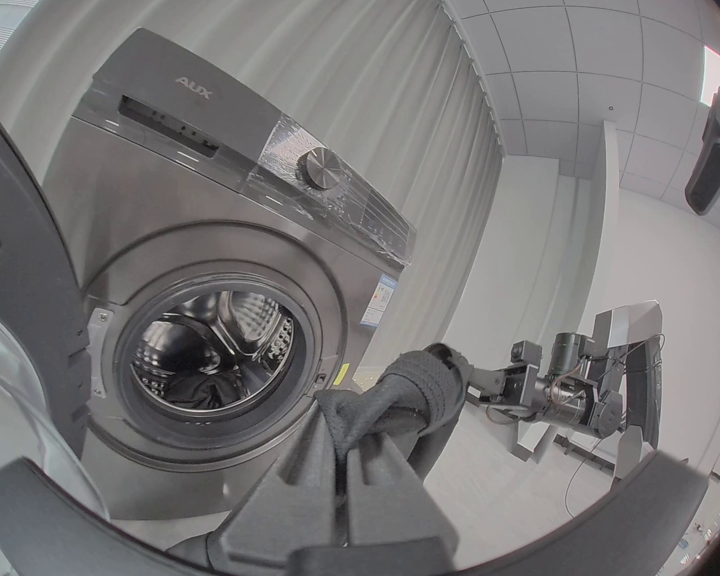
Say how far the spot at pixel (x=445, y=227) is from the spot at pixel (x=460, y=237).
(A) 0.4 meters
(B) 0.3 meters
Answer: (A) 0.4 meters
At what distance from the camera does the spot at pixel (x=460, y=237) appear?
(A) 2.0 meters
(B) 0.3 meters
(C) 1.0 meters
(D) 0.5 meters
Answer: (A) 2.0 meters
The spot at pixel (x=445, y=227) or the spot at pixel (x=189, y=173): which one is farther away from the camera?
(A) the spot at pixel (x=445, y=227)
(B) the spot at pixel (x=189, y=173)
Answer: (A) the spot at pixel (x=445, y=227)
Give me the range from the camera to the spot at pixel (x=491, y=256).
(A) 0.4 meters
(B) 2.4 meters
(C) 1.3 meters
(D) 0.7 meters
Answer: (B) 2.4 meters
Between the spot at pixel (x=304, y=277) and the spot at pixel (x=433, y=256), which is nearer the lens?
(A) the spot at pixel (x=433, y=256)
(B) the spot at pixel (x=304, y=277)
Answer: (B) the spot at pixel (x=304, y=277)
How far away does the spot at pixel (x=123, y=280) sit from the point where this was shot?
(A) 0.2 meters
(B) 0.1 meters
Answer: (A) 0.2 meters
